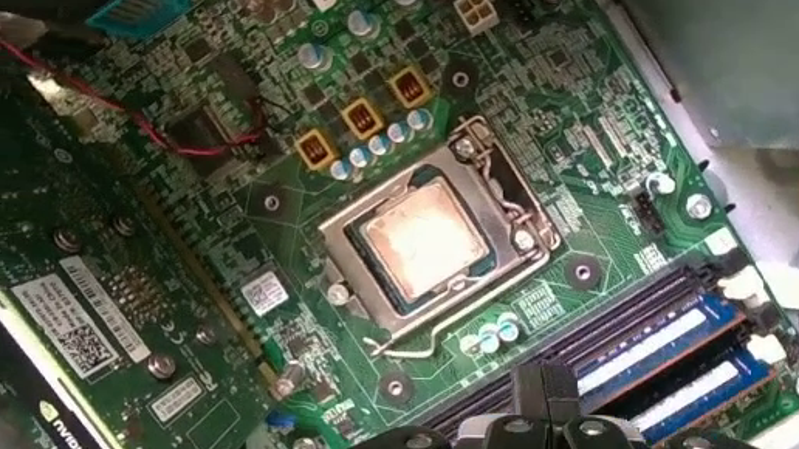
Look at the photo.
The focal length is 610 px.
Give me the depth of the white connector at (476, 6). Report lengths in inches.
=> Roughly 7.2 inches.
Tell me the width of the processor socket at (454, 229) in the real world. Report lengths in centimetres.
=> Roughly 7.0 centimetres.
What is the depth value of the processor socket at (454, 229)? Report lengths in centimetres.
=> Roughly 19.8 centimetres.
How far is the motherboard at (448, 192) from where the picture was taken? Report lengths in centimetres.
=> Roughly 19.7 centimetres.
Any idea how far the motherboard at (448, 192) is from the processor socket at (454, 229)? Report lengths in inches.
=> Roughly 0.5 inches.
